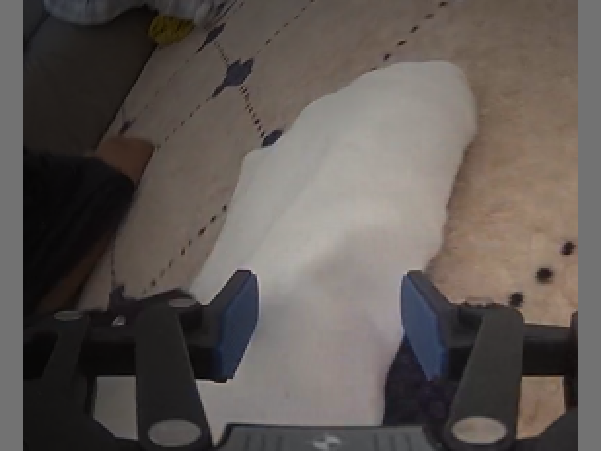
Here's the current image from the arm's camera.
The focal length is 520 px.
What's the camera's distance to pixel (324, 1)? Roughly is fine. 0.50 m
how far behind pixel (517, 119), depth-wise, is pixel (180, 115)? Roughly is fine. 0.37 m
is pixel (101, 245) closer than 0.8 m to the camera Yep
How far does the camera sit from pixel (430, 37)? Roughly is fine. 0.32 m
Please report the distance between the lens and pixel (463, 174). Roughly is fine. 0.24 m
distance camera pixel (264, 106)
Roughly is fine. 0.45 m
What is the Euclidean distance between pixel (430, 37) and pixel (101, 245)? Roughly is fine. 0.40 m
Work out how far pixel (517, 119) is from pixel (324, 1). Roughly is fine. 0.33 m
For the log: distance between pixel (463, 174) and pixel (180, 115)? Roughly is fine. 0.44 m
